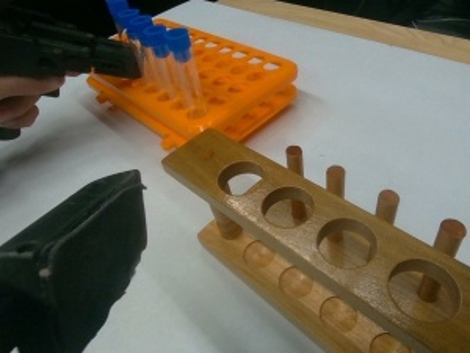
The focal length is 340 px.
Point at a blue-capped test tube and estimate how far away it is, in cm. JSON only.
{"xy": [188, 83], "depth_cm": 25.1}
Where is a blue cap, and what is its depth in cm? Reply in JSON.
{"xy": [179, 43], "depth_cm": 22.6}
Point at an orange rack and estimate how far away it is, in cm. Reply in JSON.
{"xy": [246, 76], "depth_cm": 30.9}
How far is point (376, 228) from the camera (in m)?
0.135
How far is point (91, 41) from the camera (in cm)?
30.3
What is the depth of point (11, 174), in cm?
32.4
